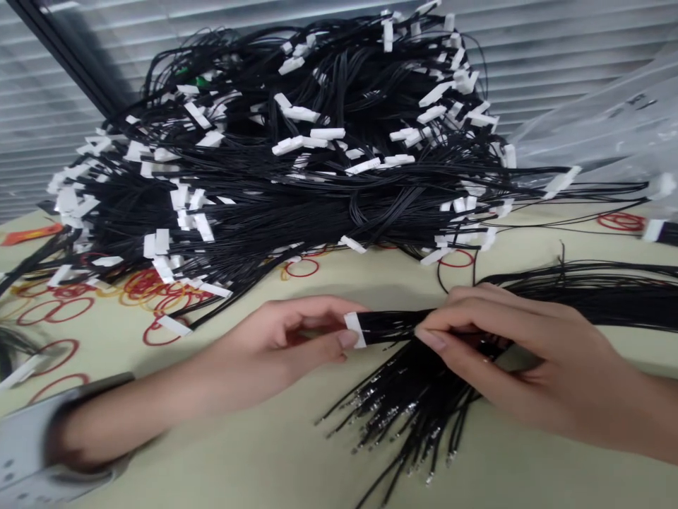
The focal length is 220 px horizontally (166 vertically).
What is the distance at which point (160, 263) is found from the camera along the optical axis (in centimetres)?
19.3

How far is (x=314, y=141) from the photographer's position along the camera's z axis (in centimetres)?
20.6

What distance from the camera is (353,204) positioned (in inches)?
9.31

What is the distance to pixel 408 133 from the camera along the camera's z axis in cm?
22.6

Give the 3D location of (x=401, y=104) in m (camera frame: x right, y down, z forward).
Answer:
(0.064, -0.207, 0.231)

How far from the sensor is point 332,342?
134 mm

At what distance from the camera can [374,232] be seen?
0.236 metres

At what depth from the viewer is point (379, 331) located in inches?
6.06

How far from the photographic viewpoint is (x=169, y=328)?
187 millimetres

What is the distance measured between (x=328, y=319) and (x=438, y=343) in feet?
0.254

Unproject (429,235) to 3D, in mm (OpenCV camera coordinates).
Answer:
(94, -27, 237)

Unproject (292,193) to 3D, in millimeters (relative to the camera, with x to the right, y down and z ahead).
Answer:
(-52, -87, 239)

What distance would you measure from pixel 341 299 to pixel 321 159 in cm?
17.6

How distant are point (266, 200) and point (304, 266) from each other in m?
0.102

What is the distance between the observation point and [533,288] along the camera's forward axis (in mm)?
200
